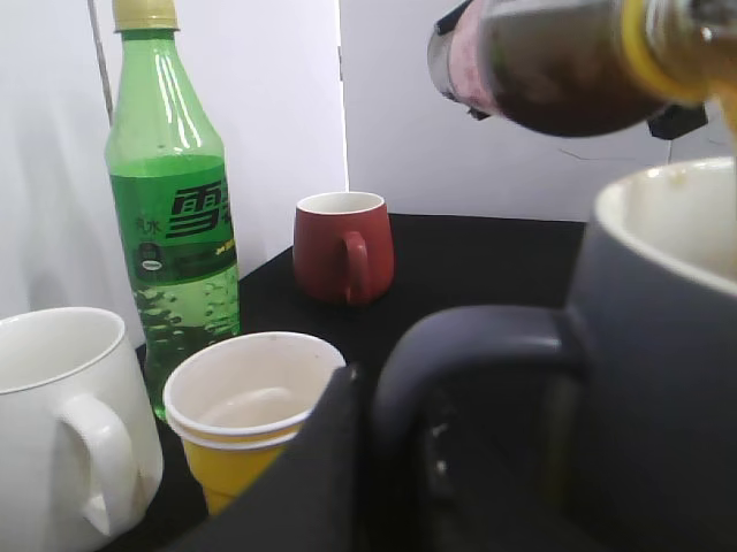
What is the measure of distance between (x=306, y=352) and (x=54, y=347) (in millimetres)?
142

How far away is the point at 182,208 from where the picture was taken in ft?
0.97

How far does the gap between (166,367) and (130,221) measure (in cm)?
8.9

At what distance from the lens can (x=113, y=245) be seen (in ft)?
1.34

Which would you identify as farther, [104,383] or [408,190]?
[408,190]

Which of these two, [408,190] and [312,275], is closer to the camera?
[312,275]

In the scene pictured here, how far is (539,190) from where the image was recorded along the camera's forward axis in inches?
27.00

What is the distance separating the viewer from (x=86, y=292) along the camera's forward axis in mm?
391

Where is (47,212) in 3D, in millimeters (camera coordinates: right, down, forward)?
(-201, -28, 358)

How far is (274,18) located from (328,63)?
0.12 meters

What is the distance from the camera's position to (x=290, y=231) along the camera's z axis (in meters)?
0.65

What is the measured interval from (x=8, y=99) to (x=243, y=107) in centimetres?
23.6

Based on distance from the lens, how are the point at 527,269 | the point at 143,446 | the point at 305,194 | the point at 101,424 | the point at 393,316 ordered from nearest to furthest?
the point at 101,424 → the point at 143,446 → the point at 393,316 → the point at 527,269 → the point at 305,194

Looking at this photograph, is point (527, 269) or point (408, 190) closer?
point (527, 269)

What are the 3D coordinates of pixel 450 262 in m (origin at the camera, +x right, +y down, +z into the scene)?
(0.083, 0.006, 0.572)

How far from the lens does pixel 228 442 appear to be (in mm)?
206

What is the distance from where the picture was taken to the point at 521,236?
2.104 ft

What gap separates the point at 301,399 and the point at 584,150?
51.9cm

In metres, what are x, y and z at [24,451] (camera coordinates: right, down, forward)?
(-0.142, 0.081, 0.236)

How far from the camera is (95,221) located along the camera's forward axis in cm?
39.2

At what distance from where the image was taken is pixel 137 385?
0.28 meters

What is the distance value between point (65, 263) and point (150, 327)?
0.309 feet

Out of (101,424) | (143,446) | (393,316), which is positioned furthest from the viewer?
(393,316)
